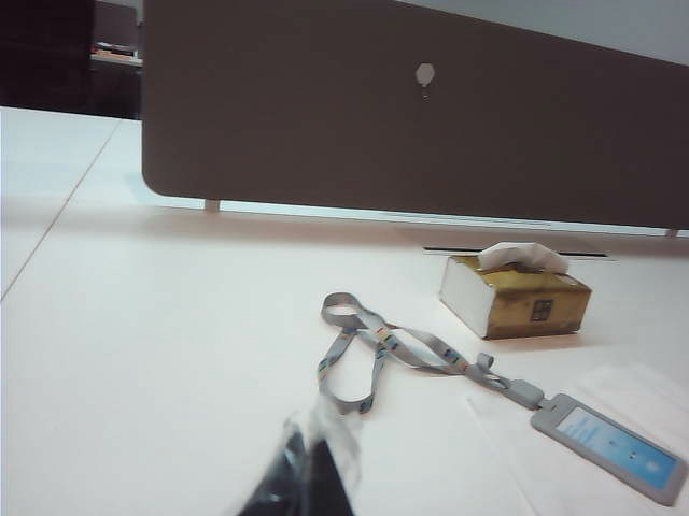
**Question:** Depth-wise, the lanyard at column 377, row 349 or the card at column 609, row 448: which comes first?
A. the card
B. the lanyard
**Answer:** A

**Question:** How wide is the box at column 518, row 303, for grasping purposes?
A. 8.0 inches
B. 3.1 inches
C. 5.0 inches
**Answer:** B

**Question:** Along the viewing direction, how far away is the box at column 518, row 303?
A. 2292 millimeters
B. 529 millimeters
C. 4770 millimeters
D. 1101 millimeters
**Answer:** B

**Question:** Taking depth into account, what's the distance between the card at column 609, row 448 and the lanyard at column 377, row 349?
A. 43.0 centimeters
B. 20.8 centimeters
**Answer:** B

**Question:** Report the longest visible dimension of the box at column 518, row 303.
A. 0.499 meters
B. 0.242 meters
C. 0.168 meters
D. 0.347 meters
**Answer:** C

